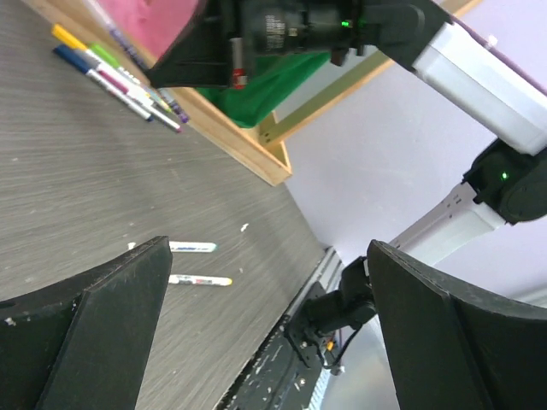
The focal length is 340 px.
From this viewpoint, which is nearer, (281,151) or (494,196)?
(494,196)

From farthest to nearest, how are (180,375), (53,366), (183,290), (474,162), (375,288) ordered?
(474,162), (183,290), (180,375), (375,288), (53,366)

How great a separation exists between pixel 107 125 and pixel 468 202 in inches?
18.26

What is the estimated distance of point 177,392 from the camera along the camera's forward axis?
31.9cm

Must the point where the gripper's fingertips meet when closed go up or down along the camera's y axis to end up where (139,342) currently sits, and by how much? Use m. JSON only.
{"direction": "down", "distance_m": 0.029}

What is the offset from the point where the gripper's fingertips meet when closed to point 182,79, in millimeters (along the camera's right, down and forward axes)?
(-90, -144, 186)

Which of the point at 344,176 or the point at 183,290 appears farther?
the point at 344,176

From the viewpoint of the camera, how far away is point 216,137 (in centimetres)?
61.6

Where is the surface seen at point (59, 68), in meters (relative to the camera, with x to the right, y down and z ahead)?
(-0.256, -0.165, 0.396)

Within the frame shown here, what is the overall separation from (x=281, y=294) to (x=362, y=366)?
0.276 m

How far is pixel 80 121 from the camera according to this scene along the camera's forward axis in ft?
1.256

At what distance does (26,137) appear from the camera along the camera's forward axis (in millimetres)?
319

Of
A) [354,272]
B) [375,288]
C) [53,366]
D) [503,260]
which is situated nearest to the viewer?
[53,366]

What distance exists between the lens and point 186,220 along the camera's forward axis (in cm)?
45.5

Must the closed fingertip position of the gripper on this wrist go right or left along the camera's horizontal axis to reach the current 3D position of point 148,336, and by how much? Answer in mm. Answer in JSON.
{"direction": "left", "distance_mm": 44}

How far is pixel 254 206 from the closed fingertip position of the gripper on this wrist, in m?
0.491

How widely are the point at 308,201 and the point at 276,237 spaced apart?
26.4 cm

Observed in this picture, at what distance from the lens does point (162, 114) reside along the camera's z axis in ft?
1.731

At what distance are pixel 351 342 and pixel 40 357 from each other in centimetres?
71.2

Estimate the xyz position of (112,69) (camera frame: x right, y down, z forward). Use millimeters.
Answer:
(-225, -191, 462)

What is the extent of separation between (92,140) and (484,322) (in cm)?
41.8

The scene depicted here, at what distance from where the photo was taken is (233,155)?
2.157 feet

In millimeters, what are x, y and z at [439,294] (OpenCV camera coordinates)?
(43, 23, 85)

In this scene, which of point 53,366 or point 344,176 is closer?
point 53,366

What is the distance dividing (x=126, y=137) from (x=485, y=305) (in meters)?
0.448

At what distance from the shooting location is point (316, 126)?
2.750ft

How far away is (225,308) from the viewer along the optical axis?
1.418ft
